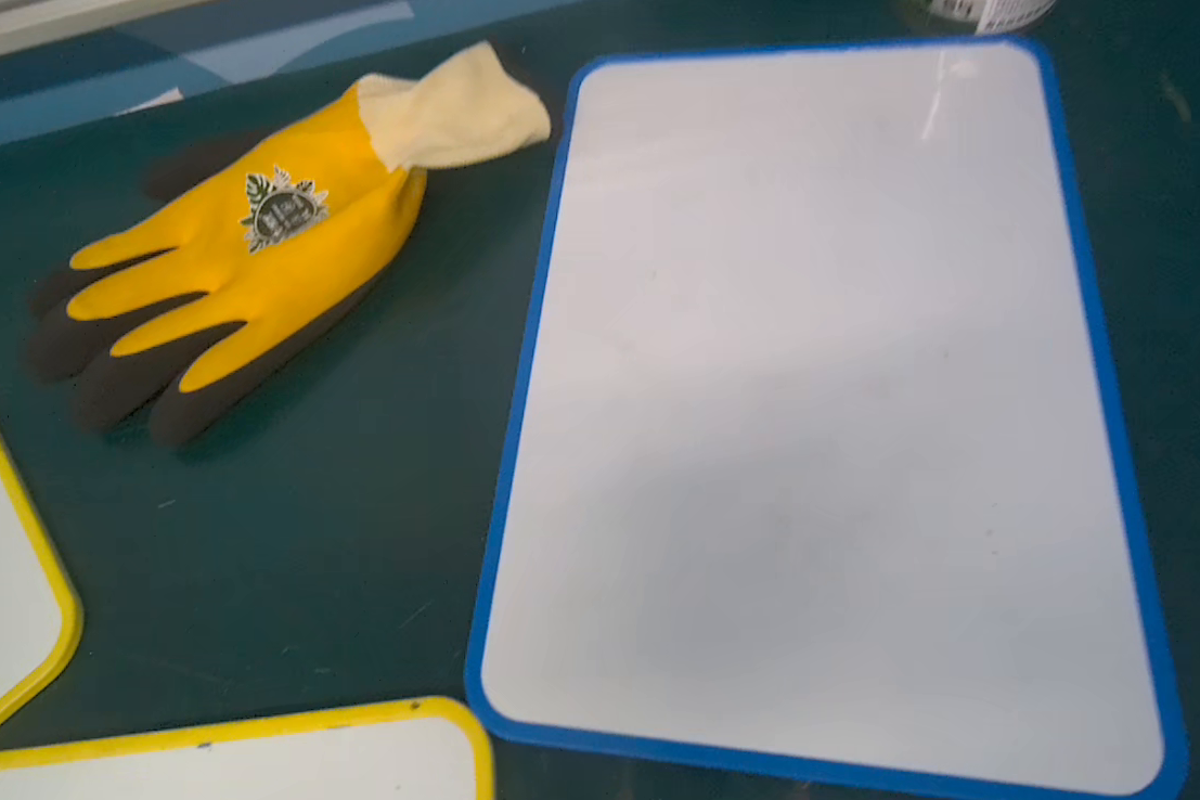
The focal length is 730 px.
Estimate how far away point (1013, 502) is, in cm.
25.6
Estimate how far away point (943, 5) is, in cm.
35.0
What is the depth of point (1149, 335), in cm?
27.7
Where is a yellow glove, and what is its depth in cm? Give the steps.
Location: (209, 292)
Edge pixels: (77, 392), (494, 52)
Size in pixels = sqrt((494 - 77)^2 + (392 - 52)^2) = 538 px
True size: about 24.1 cm
Depth = focal length * true size / size in pixels = 730 * 24.1 / 538 = 32.7 cm
